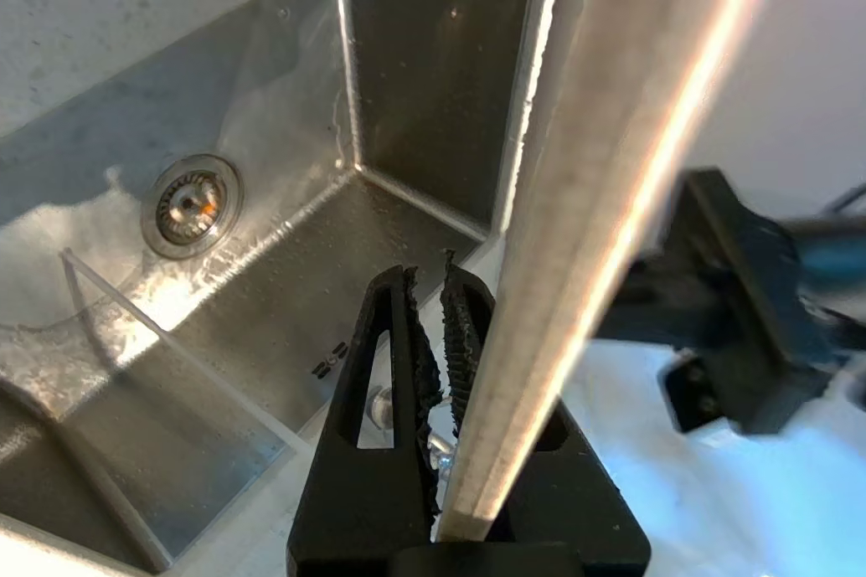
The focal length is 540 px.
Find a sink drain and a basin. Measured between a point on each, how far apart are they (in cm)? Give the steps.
Sink drain: pixel (195, 195), depth ≈ 54.1 cm
Basin: pixel (340, 103), depth ≈ 63.2 cm
Gap across the image ≈ 18.8 cm
Depth gap = 63.2 - 54.1 = 9.1 cm
Distance = √(gap across the image² + depth gap²) = √(18.8² + 9.1²) = 20.9 cm
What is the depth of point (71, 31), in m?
0.372
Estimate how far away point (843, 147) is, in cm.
50.8
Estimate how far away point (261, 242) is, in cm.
64.8
